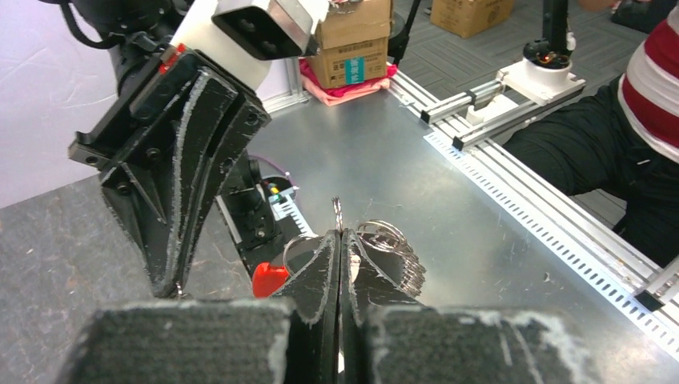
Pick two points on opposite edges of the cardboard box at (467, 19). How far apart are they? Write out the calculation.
Real size ≈ 65.1 cm
Endpoints: (430, 19), (505, 19)
Size in the image = 505 - 430 = 75 px
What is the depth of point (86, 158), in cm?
20.1
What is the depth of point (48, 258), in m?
0.613
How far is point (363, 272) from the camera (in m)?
0.095
